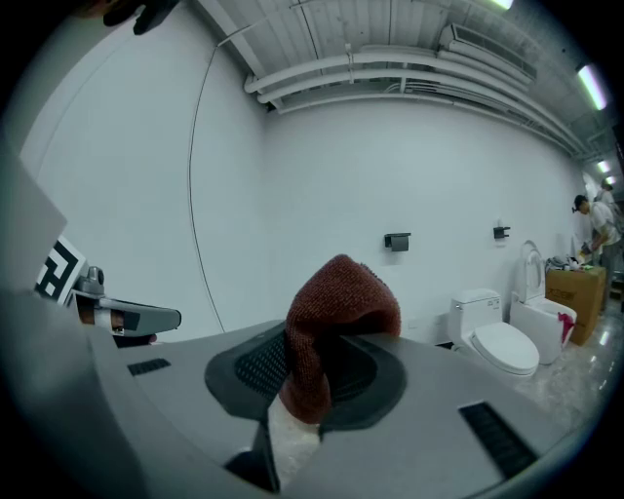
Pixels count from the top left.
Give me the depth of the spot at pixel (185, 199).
The depth is 0.60 m.
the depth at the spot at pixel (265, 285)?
I'd say 1.27 m.
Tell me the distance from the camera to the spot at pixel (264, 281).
The spot at pixel (264, 281) sits about 1.27 m away.
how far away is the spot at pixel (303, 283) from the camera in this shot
Somewhere near 1.25 m.
